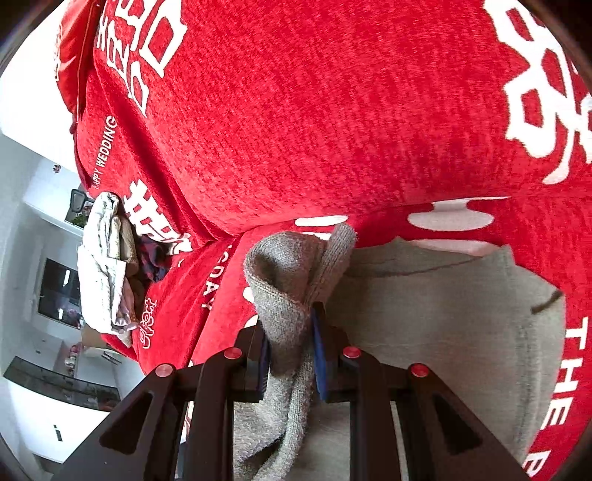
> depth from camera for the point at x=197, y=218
18.8in
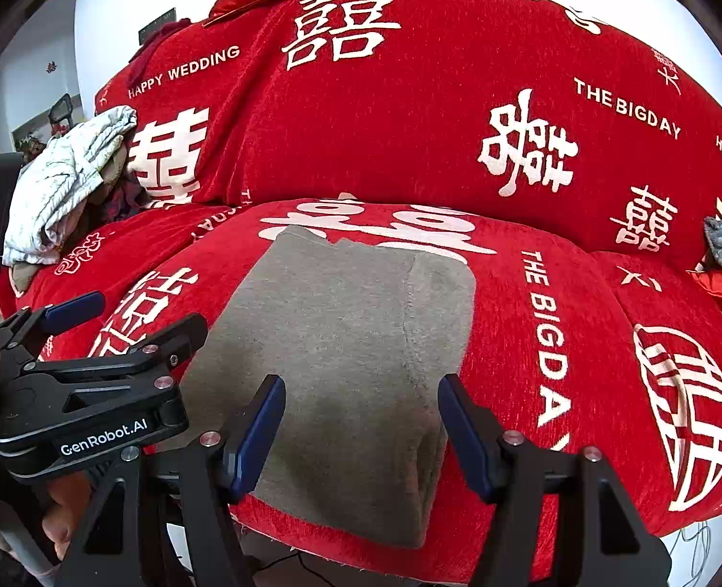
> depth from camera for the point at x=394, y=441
6.0in
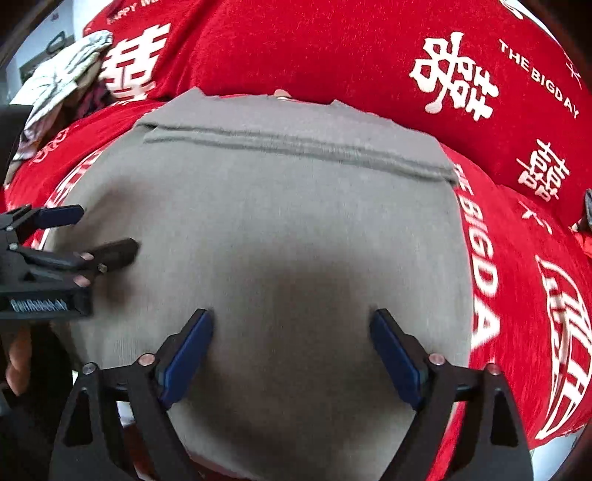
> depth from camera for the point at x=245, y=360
3.9in
